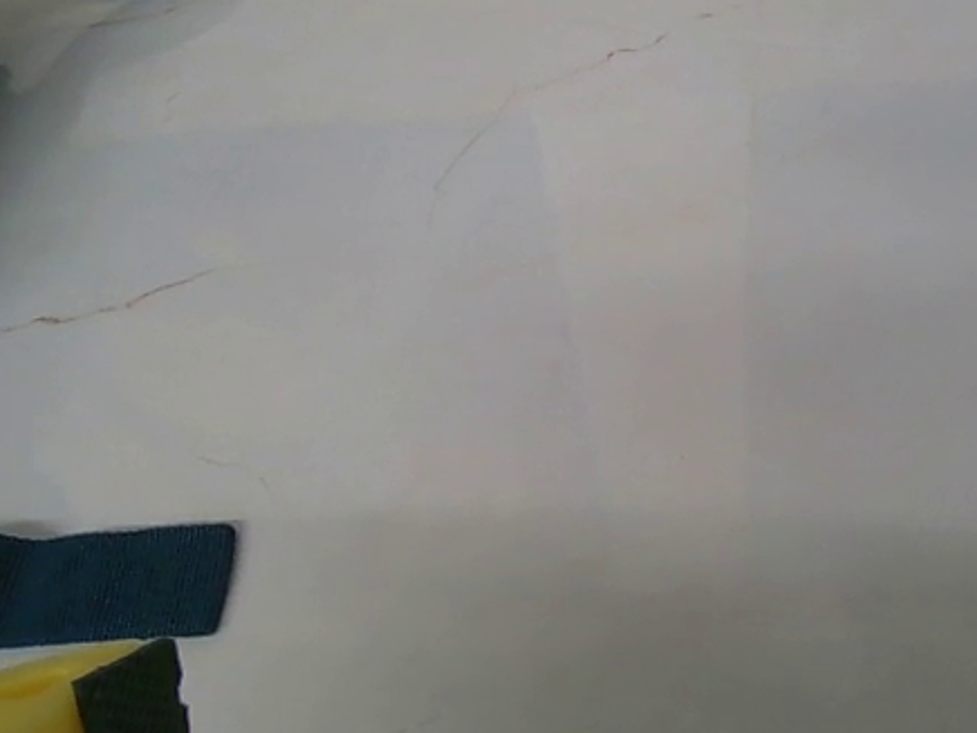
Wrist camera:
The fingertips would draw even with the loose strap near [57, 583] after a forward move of 7.6 cm.
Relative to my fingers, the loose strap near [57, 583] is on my left.
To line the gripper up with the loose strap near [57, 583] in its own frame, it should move 11.8 cm left and 5.0 cm down.
